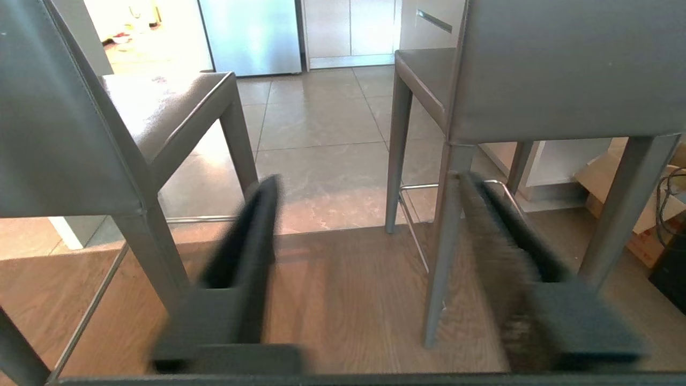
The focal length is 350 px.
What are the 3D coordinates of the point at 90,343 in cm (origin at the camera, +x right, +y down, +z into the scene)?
(-63.4, 35.9, 83.7)

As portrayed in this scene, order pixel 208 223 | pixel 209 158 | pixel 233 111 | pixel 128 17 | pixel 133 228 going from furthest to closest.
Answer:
pixel 128 17
pixel 209 158
pixel 208 223
pixel 233 111
pixel 133 228

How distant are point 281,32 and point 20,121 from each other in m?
2.241

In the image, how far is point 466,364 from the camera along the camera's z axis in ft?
2.552

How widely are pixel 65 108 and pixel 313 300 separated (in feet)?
2.409

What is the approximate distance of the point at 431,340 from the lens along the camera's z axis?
0.797 m

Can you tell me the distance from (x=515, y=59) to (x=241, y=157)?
576mm

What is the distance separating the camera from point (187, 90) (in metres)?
0.619

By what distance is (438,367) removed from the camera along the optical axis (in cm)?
77.9

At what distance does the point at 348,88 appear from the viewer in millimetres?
2228

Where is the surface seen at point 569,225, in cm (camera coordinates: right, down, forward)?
(73.1, 9.4, 113.7)

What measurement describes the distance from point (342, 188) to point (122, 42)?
334.7cm

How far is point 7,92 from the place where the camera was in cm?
30.0

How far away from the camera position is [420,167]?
1.435 meters

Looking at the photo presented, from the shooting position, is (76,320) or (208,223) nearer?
(76,320)

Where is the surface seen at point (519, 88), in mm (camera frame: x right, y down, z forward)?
(233, -149, 468)

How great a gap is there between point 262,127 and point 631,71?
1569 millimetres

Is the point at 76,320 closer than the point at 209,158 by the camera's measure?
Yes

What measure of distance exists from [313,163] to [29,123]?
1.180 meters

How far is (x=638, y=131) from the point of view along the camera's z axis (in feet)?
1.707

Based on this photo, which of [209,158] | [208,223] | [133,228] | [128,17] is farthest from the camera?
[128,17]

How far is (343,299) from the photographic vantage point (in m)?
0.930

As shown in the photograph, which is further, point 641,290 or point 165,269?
point 641,290
